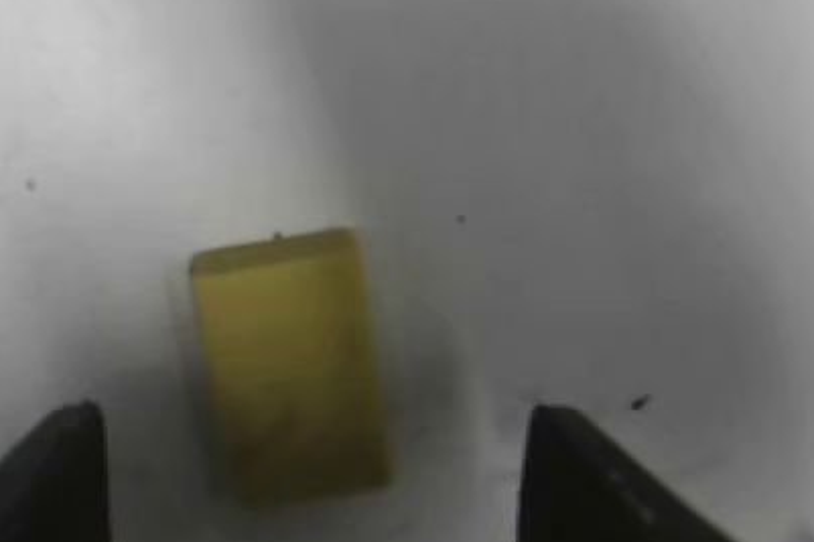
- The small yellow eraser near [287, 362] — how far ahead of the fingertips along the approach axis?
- Something like 0.016 meters.
